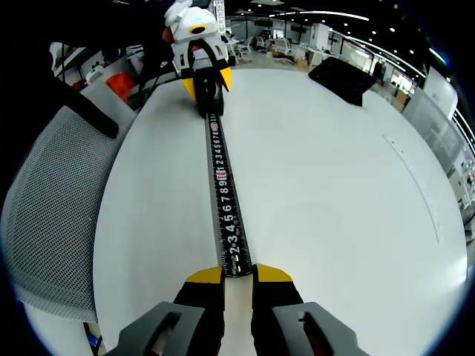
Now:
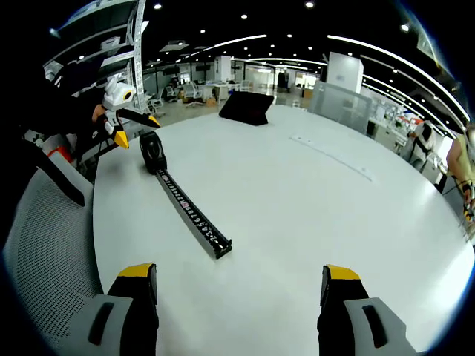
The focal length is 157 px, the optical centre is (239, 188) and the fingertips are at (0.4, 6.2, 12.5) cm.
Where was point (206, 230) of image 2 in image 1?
[230, 222]
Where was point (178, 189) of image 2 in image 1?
[223, 148]
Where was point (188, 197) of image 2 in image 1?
[230, 165]
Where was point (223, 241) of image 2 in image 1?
[242, 251]
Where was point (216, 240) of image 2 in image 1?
[235, 244]
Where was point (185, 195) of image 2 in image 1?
[228, 160]
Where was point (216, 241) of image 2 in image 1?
[234, 246]
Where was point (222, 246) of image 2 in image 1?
[238, 258]
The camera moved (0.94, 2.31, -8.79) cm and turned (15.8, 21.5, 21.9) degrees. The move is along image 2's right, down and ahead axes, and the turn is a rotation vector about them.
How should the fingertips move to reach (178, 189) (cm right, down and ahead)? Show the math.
In image 1: (223, 148)
Lens distortion: too large to triangulate
Depth by eye ≈ 26.3 cm
Right of the camera ≈ -10.8 cm
Down from the camera ≈ 0.2 cm
Offset = (right, down, depth) - fingertips = (-10.8, 0.2, 26.3) - (0.4, 6.2, 12.5) = (-11.2, -6.0, 13.8) cm
Between the fingers? no
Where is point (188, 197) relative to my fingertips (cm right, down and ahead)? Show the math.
In image 1: (230, 165)
Lens distortion: small
With the camera's turn undone = (230, 165) rotated by (-15.8, -21.5, -21.9) degrees = (167, 226)
Shift in y = 226 - 197 = 29 px
Pixels from centre = 226 - 188 = 38 px
Depth = (focal length × move down - pixels from centre × move ahead) / shift = (157 × 2.31 - 38 × (-8.79)) / 29 = (362.67 - (-334.02)) / 29 = 696.69 / 29 = 24.0 cm
Right of the camera ≈ -8.2 cm
Down from the camera ≈ 1.5 cm
Offset = (right, down, depth) - fingertips = (-8.2, 1.5, 24.0) - (0.4, 6.2, 12.5) = (-8.6, -4.7, 11.5) cm
Between the fingers? no
